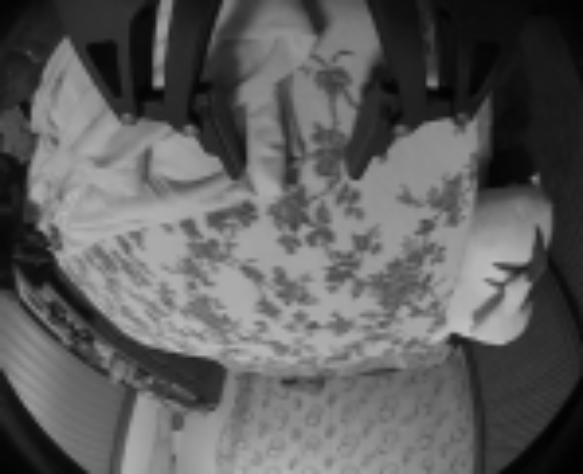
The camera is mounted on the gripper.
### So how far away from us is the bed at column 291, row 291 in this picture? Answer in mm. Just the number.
201

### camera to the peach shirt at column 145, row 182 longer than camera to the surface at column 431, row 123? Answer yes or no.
Yes.

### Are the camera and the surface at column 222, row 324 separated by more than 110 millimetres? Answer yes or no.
Yes.

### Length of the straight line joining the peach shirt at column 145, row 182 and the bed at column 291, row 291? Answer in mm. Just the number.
152

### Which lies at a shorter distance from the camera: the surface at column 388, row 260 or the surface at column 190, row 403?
surface at column 388, row 260

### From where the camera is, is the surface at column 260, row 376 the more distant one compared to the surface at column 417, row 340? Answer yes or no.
Yes.

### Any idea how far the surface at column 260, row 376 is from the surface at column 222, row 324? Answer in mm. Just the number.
2036

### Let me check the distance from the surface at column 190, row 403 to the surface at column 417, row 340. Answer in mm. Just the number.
2034

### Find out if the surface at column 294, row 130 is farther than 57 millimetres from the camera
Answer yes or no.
Yes.

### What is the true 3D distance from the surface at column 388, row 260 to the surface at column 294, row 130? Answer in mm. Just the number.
121

